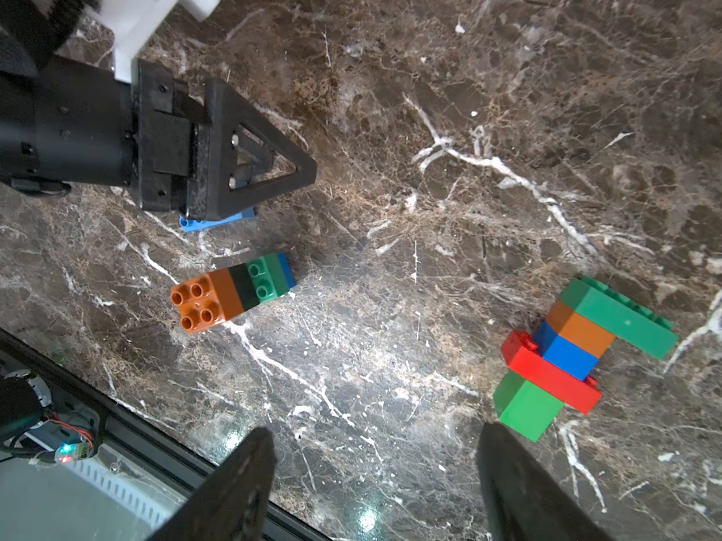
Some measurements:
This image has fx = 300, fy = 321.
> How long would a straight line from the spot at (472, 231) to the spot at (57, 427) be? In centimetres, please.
52.5
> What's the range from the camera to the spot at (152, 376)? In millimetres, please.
362
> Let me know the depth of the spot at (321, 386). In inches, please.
12.0
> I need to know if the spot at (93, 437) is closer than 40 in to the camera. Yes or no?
Yes
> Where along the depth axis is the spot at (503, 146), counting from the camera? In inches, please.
8.9
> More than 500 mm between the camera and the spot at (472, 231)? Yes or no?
No
